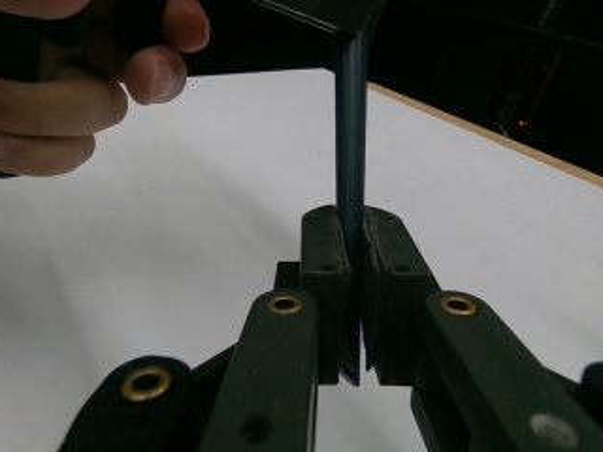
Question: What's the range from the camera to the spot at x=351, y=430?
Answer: The camera is 15.0 cm from the spot at x=351, y=430.

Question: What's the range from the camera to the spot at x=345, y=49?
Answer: The camera is 8.1 cm from the spot at x=345, y=49.

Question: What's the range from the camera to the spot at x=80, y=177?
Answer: The camera is 27.1 cm from the spot at x=80, y=177.

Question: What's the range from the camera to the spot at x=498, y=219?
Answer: The camera is 29.8 cm from the spot at x=498, y=219.

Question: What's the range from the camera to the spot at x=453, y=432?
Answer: The camera is 6.4 cm from the spot at x=453, y=432.

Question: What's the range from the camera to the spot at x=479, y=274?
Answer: The camera is 24.0 cm from the spot at x=479, y=274.

